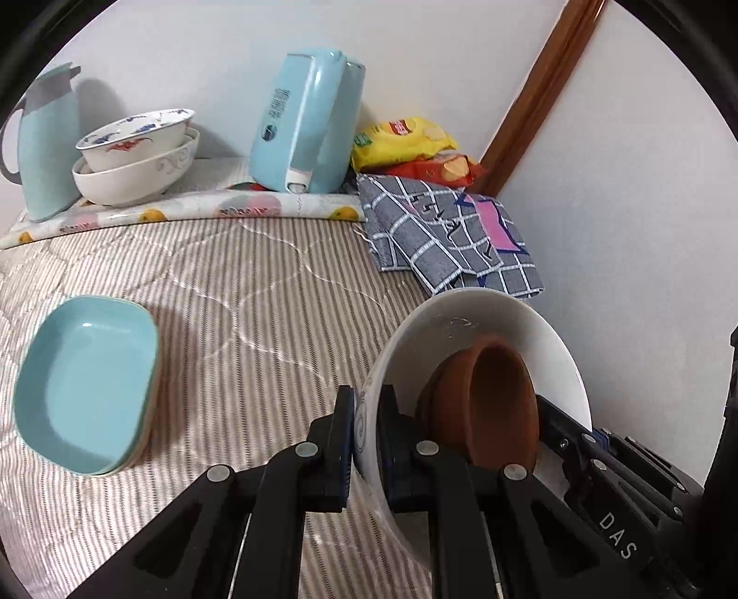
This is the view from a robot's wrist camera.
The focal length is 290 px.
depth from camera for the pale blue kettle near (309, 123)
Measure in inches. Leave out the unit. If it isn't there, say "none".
9.8

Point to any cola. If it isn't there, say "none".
none

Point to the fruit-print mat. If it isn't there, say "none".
(192, 212)

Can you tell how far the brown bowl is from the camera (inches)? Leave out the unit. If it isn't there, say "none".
4.9

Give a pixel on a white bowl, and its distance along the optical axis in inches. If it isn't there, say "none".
(532, 332), 5.0 inches

